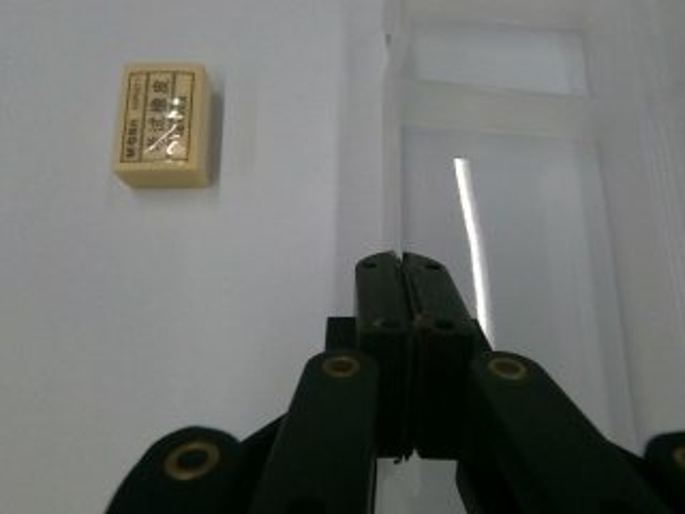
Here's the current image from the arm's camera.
| farther of the point at (476, 41) and the point at (61, 350) | point at (476, 41) |
